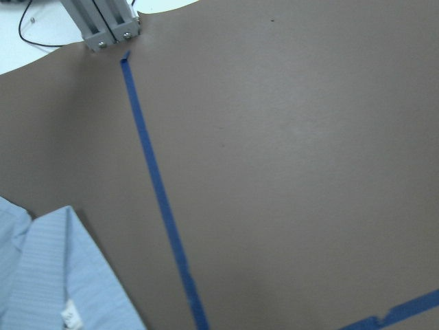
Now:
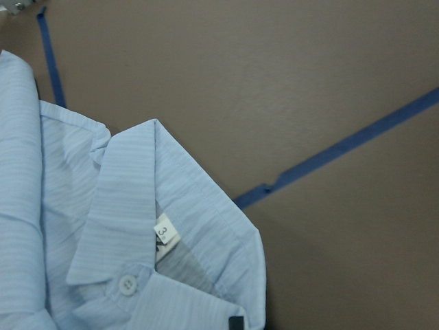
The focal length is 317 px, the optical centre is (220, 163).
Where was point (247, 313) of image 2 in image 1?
out of view
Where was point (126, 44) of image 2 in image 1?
[222, 119]
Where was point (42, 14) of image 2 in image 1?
[125, 60]
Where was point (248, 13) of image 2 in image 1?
[351, 112]
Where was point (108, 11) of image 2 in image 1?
[199, 73]
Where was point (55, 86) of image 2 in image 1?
[148, 153]
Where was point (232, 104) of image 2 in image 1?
[338, 218]
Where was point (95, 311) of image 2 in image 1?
out of view
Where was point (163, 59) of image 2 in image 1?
[263, 147]
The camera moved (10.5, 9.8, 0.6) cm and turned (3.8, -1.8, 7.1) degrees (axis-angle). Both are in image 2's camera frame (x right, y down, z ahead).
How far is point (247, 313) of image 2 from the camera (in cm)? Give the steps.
Match in image 1: out of view, so can't triangulate
Estimated depth: about 17.7 cm
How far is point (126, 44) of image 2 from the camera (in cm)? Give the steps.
Match in image 1: (222, 119)
Lens distortion: small
Without the rotation = (222, 119) rotated by (-3.8, 1.8, -7.1) degrees = (228, 140)
Parallax in x = 228 - 126 = 102 px
Pixels from centre = 228 - 220 = 8 px
Depth = (focal length * move right - pixels from centre * move ahead) / parallax = (317 * 10.5 - 8 * 0.6) / 102 = (3328.5 - 4.8) / 102 = 3323.7 / 102 = 32.6 cm
